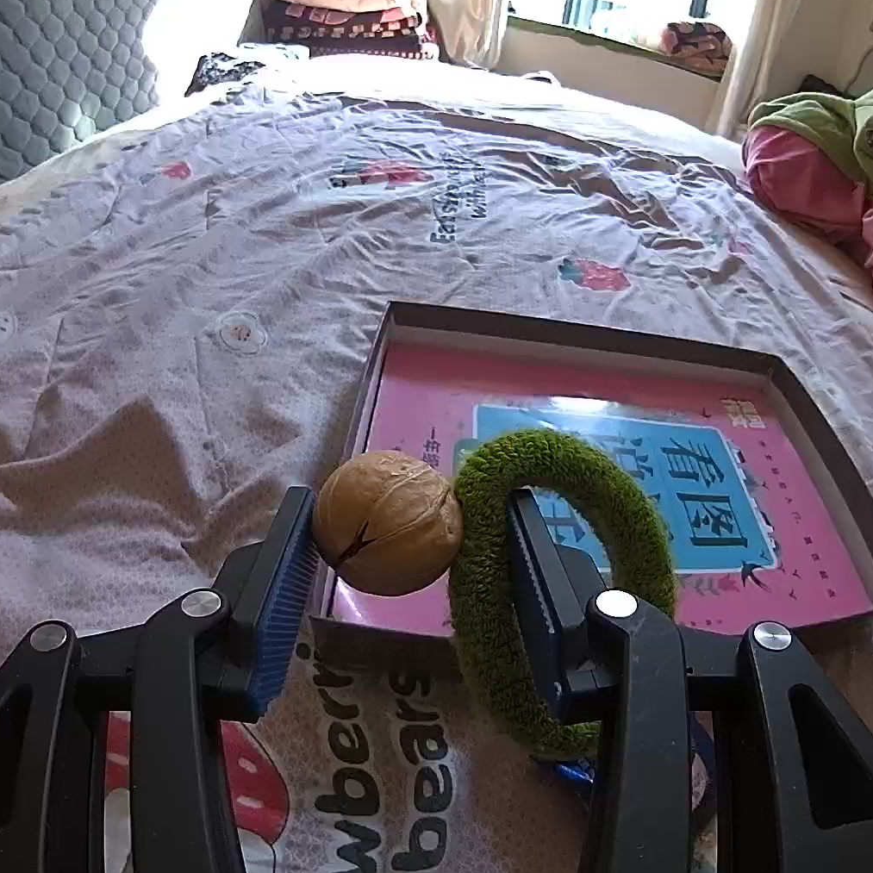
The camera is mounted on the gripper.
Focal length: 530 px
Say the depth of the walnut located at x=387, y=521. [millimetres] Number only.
104
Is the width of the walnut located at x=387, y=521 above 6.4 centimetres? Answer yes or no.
no
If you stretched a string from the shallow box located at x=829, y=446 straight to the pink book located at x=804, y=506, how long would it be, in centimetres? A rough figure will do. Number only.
5
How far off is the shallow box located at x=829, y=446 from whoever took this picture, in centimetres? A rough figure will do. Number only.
27
